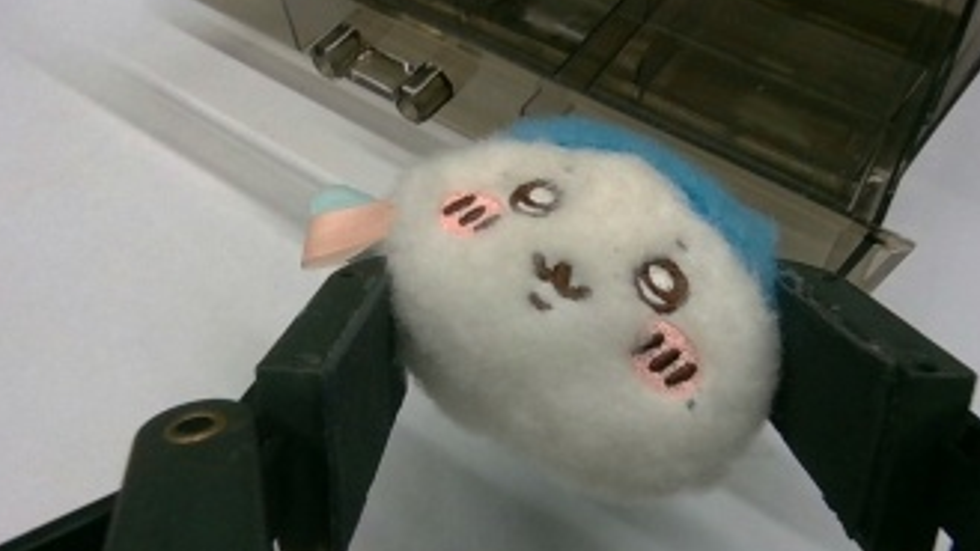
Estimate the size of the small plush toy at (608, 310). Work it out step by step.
Actual size ~ 5.4 cm
Endpoints: (394, 197), (771, 396)
Size in pixels = sqrt((771 - 394)**2 + (396 - 197)**2) = 426 px
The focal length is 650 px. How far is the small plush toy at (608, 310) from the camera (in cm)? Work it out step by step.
Distance from the camera = focal length * actual size / size in pixels = 650 * 5.4 / 426 = 8.2 cm
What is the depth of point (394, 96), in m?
0.14
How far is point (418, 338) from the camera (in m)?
0.08
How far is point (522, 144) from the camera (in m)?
0.08
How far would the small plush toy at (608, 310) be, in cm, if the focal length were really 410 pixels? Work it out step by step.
Distance from the camera = focal length * actual size / size in pixels = 410 * 5.4 / 426 = 5.2 cm
